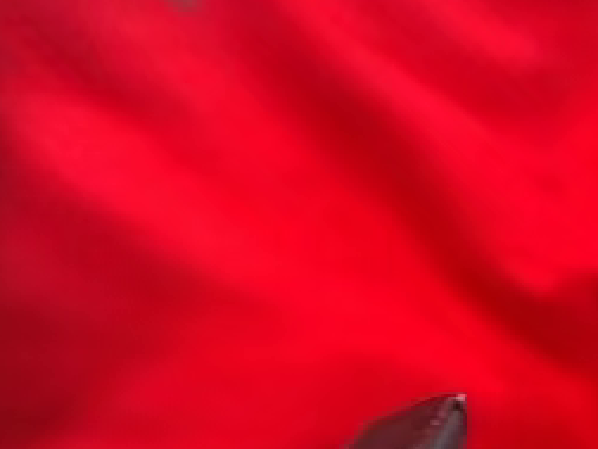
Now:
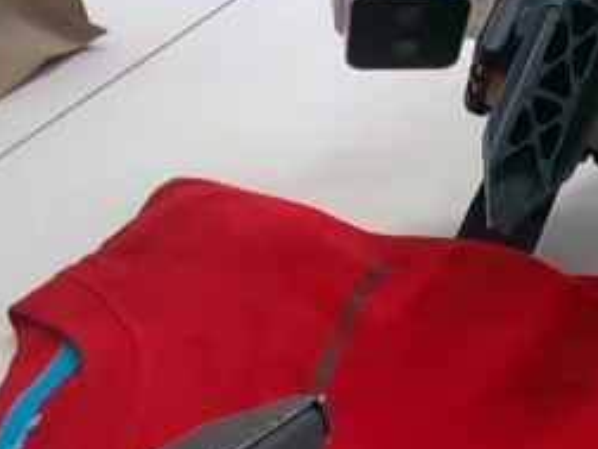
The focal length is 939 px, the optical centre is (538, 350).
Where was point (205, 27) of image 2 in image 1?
out of view
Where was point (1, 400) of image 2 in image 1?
out of view
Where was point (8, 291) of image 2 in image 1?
out of view
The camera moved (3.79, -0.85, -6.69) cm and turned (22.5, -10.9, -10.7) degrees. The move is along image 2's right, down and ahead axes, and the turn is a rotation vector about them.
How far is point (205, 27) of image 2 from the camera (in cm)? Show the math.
Same point in image 1: out of view, so can't triangulate
Depth by eye ≈ 58.9 cm
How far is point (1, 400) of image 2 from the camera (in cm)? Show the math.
Same point in image 1: out of view, so can't triangulate
Depth by eye ≈ 28.3 cm
